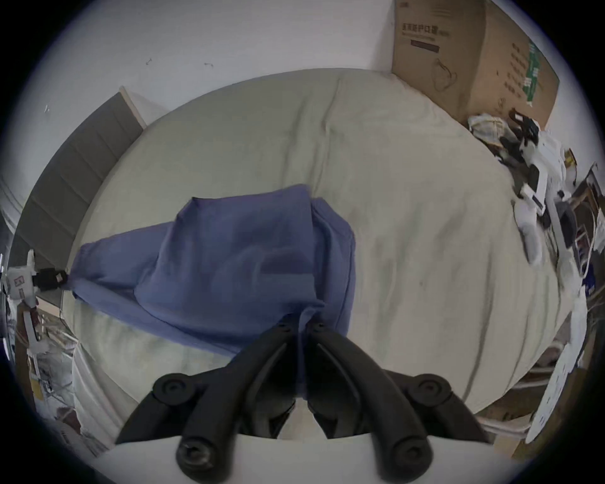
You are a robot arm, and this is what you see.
Depth to the spot at x=234, y=208, please.
1: 18.7 cm 2: 31.2 cm 3: 11.2 cm
=> 1
Tell me by how much the spot at x=230, y=179 is farther from the camera than the spot at x=193, y=216.
1: 5.6 cm 2: 9.7 cm
=> 1
Is it the case that the spot at x=371, y=158 lies farther from the camera than the spot at x=179, y=224?
1: Yes 2: No
=> 1
Give the depth of the spot at x=250, y=219 relative to the camera.
1: 10.5 cm 2: 17.6 cm 3: 6.3 cm 4: 29.5 cm
=> 2
Say the depth of the spot at x=150, y=298.
1: 14.6 cm 2: 7.0 cm
=> 1
